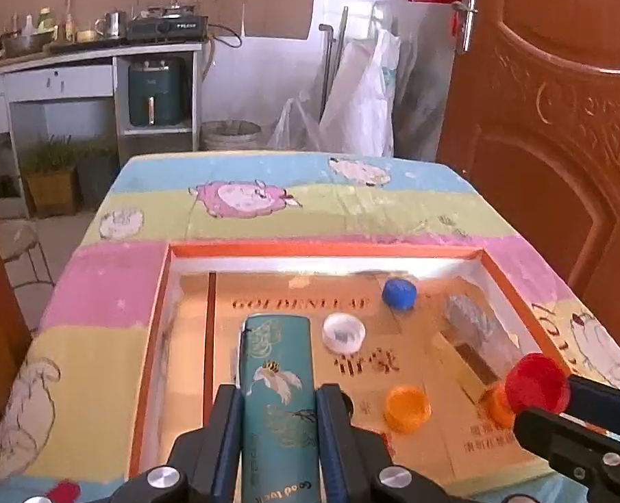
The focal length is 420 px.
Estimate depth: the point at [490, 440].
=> 9.5 in.
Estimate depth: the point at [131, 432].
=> 7.4 in.
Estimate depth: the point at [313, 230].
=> 17.6 in.
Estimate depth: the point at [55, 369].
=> 9.7 in.
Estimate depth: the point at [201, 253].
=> 13.8 in.
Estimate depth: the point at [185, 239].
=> 16.2 in.
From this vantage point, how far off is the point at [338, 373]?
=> 10.9 in.
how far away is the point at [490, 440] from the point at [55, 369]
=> 11.9 in.
